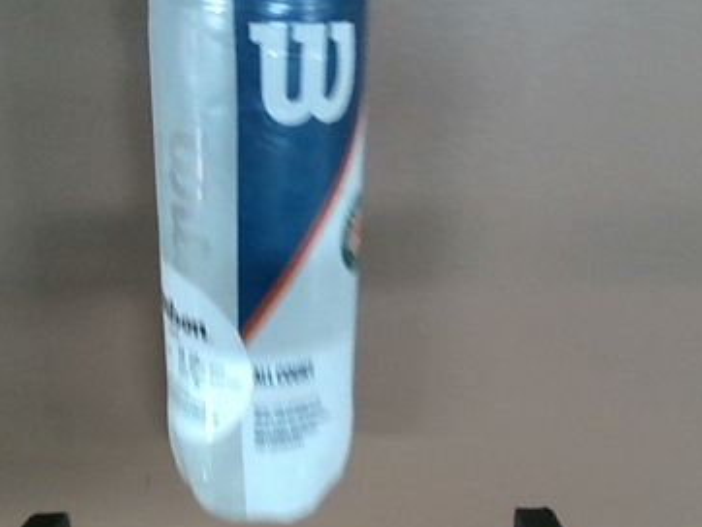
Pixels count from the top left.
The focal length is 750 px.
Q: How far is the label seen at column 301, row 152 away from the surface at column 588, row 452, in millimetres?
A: Around 220 mm
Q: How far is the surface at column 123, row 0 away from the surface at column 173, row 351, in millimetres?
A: Around 129 mm
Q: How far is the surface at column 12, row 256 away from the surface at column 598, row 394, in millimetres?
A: Around 264 mm
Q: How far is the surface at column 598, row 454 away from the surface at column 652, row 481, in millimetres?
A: Around 34 mm
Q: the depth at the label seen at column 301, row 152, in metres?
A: Around 0.229 m
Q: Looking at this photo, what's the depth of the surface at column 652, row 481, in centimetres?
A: Around 36.6 cm
